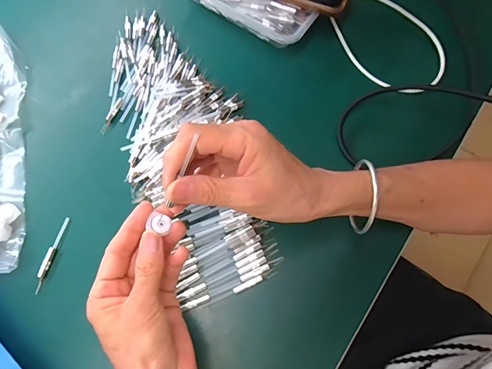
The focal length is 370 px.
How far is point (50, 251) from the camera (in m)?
0.344
